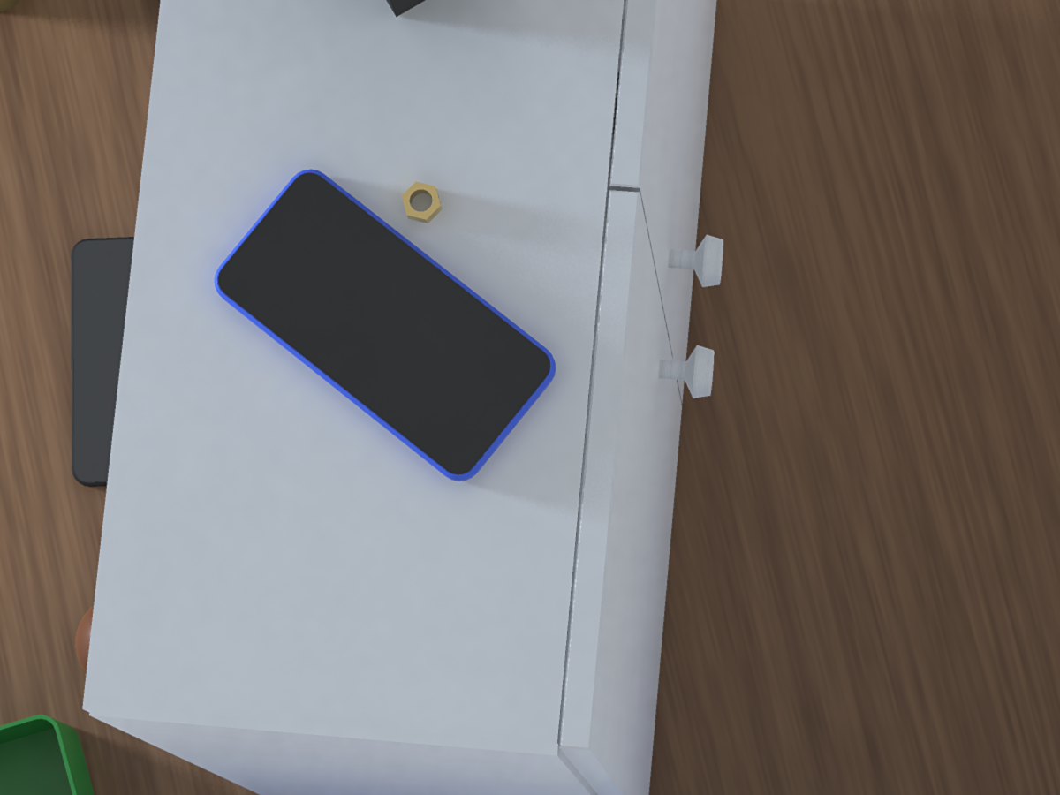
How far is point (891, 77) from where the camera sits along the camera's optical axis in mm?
2327

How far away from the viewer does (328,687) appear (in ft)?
5.559

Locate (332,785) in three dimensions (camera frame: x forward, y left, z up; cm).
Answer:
(206.9, 10.8, -21.2)

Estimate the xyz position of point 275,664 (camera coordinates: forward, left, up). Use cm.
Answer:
(169.8, 11.4, -12.0)

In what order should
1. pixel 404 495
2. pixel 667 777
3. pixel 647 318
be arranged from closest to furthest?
pixel 404 495 → pixel 647 318 → pixel 667 777

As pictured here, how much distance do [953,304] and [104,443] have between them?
0.524 metres

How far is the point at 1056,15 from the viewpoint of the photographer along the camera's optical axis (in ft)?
7.632

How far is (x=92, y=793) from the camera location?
228.2 centimetres

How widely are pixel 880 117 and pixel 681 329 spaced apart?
8.30 inches

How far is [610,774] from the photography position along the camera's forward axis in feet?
6.076

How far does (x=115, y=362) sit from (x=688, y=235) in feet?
1.217

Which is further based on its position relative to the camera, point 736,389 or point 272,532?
point 736,389

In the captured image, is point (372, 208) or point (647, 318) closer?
point (372, 208)

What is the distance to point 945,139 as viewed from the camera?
2318 millimetres

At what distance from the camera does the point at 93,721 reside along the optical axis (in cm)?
229.5

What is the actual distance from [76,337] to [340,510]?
0.656 meters

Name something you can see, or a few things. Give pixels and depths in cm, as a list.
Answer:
- nut (426, 214): 171.9 cm

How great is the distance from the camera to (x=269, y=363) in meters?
1.721
